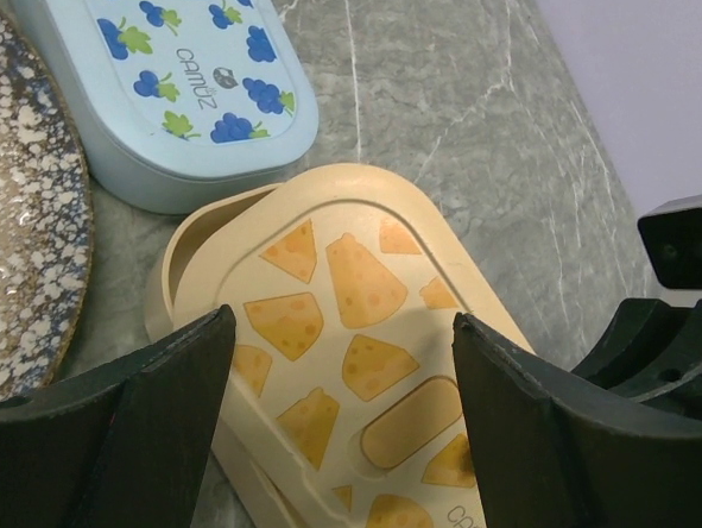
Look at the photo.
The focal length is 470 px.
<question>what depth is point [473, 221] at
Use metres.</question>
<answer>That's 0.36 m.</answer>
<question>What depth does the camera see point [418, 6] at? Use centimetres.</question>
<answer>43 cm or so.</answer>
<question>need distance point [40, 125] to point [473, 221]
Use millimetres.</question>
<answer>That's roughly 284 mm.</answer>
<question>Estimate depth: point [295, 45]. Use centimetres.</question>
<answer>Depth: 31 cm.</answer>
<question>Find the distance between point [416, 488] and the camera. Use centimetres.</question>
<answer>Point [416, 488] sits about 16 cm away.</answer>
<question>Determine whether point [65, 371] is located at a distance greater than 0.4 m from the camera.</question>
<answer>No.</answer>
